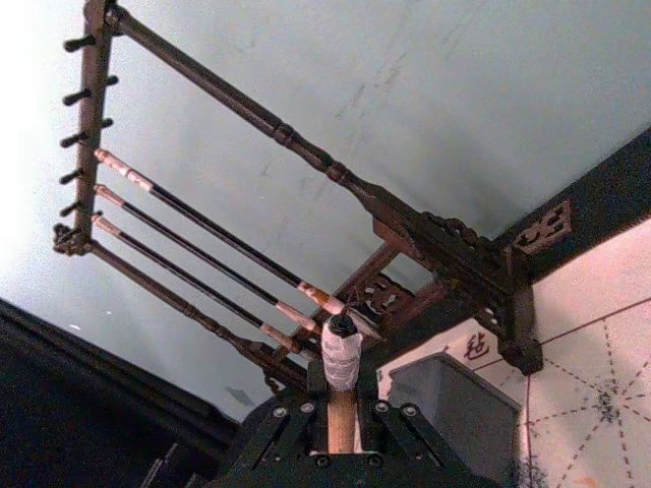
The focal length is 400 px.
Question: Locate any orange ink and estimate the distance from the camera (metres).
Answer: I can't tell, because I don't see any orange ink.

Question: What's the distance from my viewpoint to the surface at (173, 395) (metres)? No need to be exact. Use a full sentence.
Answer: Measured from the camera, the surface at (173, 395) is 0.95 m away.

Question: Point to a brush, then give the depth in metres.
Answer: (343, 356), 0.15 m

